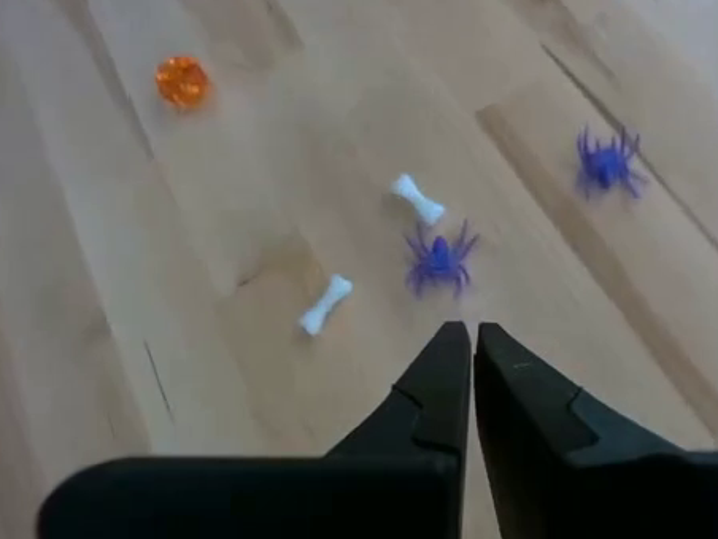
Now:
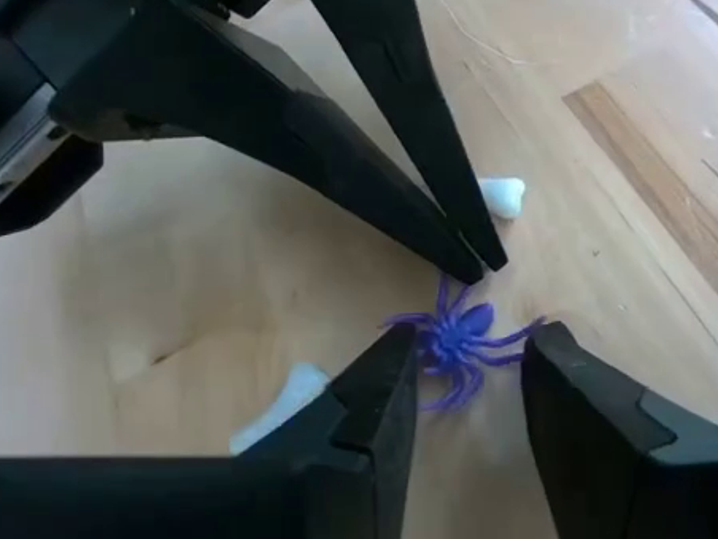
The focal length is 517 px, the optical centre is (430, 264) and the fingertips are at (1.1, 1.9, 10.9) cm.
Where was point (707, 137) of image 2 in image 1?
[555, 138]
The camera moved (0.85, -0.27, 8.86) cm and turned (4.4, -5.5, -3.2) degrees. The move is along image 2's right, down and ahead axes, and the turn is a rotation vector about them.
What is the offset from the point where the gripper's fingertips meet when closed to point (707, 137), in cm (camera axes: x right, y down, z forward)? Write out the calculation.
In image 1: (555, 138)
Lens distortion: small
Without the rotation = (555, 138) rotated by (-4.4, 5.5, 3.2) degrees = (612, 185)
Disparity in x = 612 − 707 = -95 px
Pixels from centre = 612 − 430 = 182 px
Depth = (focal length × move right − pixels from centre × move ahead) / disparity = (517 × 0.85 − 182 × 8.86) / (-95) = (439.45 − 1612.52) / (-95) = -1173.07 / (-95) = 12.3 cm
Right of the camera = (x − centre x) × depth / focal length = (707 − 430) × 12.3 / 517 = 6.6 cm
Down from the camera = (y − centre y) × depth / focal length = (137 − 264) × 12.3 / 517 = -3.0 cm
From the fingertips = (right, down, depth) − fingertips = (6.6, -3.0, 12.3) − (1.1, 1.9, 10.9) = (5.5, -4.9, 1.4) cm
Would the fingertips close on that exact spot? no
